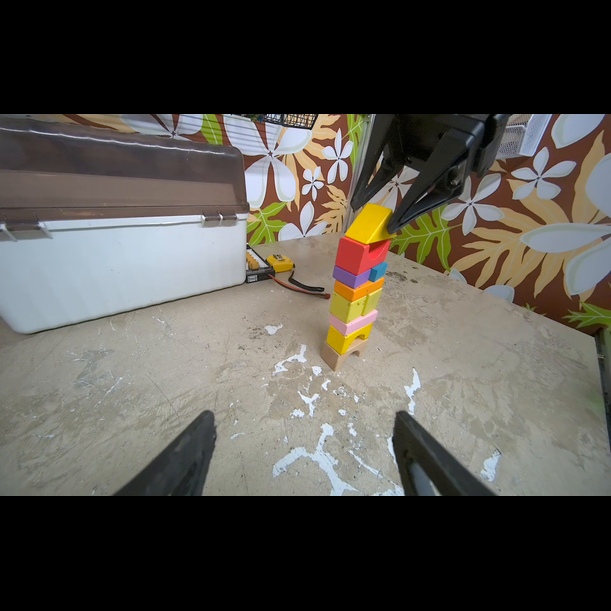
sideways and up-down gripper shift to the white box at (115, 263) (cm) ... left by 25, up by 0
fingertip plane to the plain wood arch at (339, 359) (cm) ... 16
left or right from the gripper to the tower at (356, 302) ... right
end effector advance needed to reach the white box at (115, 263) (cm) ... 22
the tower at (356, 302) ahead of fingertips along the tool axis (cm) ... 15
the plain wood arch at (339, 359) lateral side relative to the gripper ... right
